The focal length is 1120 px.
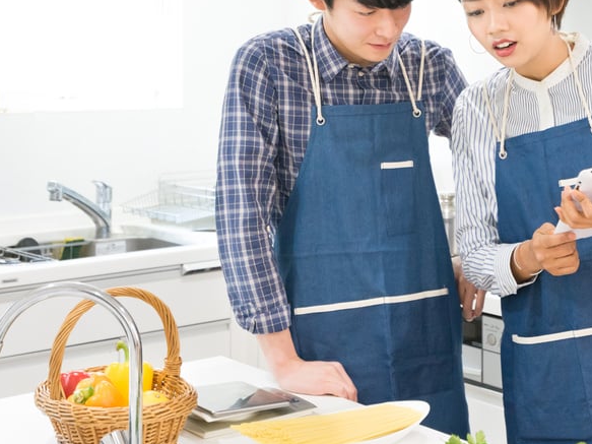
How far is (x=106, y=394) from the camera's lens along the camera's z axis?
64.4 inches

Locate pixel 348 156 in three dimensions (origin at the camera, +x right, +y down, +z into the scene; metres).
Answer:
(0.10, -0.12, 2.01)

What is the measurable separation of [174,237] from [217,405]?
224 cm

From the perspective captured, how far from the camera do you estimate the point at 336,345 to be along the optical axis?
2007 mm

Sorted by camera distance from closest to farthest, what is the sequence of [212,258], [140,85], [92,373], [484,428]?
1. [92,373]
2. [484,428]
3. [212,258]
4. [140,85]

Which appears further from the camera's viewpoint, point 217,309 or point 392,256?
point 217,309

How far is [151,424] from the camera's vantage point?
1581mm

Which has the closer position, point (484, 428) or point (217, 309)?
point (484, 428)

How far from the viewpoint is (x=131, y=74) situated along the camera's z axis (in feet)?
14.6

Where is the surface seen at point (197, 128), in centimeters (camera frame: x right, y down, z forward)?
(-39, -37, 448)

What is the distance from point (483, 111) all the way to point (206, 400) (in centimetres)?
71

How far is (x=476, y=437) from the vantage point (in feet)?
4.36

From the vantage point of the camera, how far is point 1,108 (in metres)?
4.07

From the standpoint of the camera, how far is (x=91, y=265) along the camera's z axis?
350 cm

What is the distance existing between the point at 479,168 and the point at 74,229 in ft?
7.77

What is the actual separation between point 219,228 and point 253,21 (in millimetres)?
2750

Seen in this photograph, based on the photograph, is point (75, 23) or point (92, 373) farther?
point (75, 23)

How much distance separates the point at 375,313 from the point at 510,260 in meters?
0.27

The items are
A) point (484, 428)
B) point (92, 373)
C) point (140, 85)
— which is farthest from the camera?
point (140, 85)

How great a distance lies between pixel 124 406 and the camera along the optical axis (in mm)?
1618

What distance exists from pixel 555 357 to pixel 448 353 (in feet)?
0.76

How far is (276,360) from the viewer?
1930 mm

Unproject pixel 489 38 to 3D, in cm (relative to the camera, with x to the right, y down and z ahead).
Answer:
(32, -31, 184)
